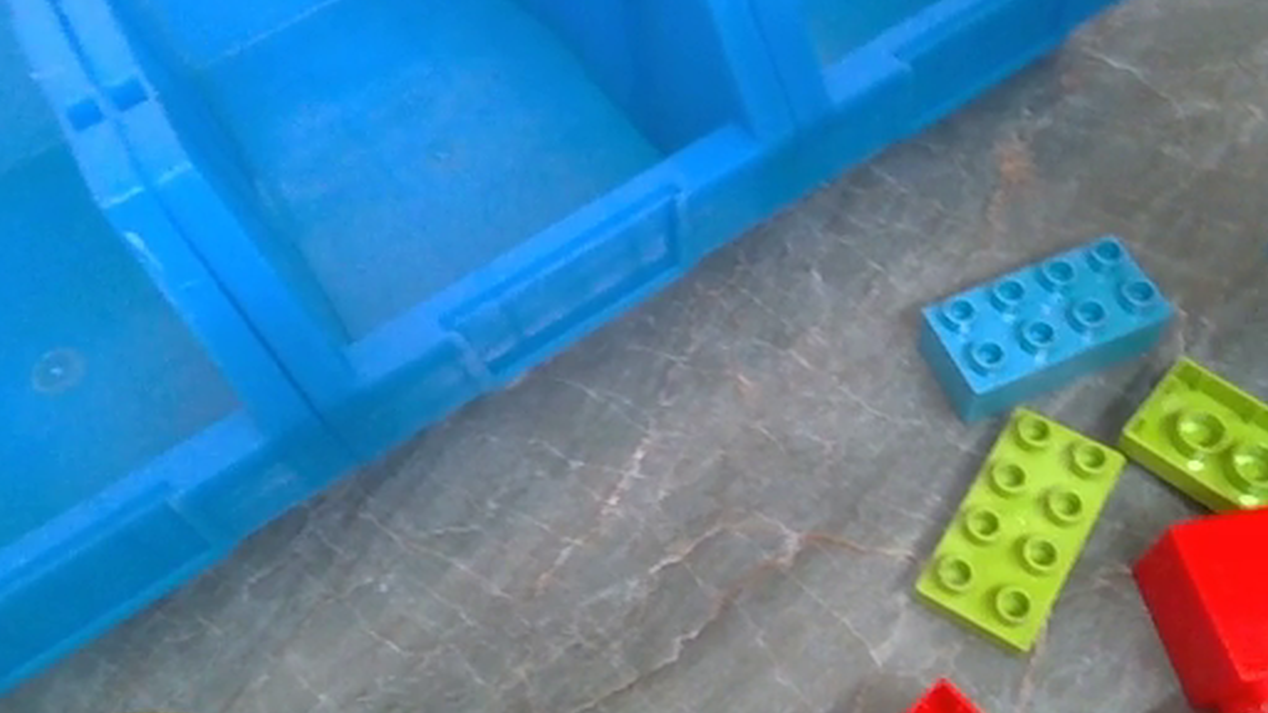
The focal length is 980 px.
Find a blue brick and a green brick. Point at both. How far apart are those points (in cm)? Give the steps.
Blue brick: at (1083, 313), depth ≈ 27.8 cm
Green brick: at (1006, 555), depth ≈ 25.7 cm
Gap across the image ≈ 7.2 cm
Depth gap = 27.8 − 25.7 = 2.1 cm
Total distance = √(gap across the image² + depth gap²) = √(7.2² + 2.1²) = 7.5 cm
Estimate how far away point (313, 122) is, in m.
0.37
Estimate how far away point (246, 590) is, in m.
0.29
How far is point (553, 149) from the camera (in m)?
0.35
